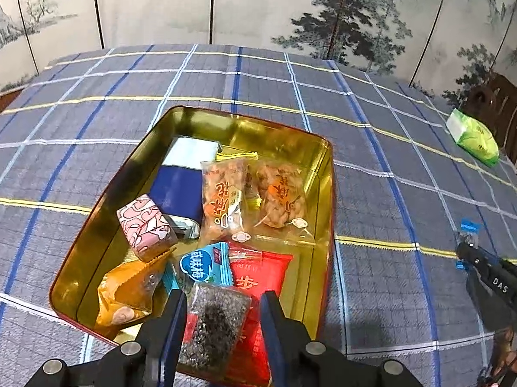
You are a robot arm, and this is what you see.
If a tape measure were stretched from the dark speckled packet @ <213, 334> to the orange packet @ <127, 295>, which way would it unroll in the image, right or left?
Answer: left
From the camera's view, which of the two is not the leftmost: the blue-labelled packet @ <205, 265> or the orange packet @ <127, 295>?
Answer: the blue-labelled packet
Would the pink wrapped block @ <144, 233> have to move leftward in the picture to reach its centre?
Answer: no
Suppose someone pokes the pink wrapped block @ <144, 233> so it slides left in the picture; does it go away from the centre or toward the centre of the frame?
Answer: away from the centre
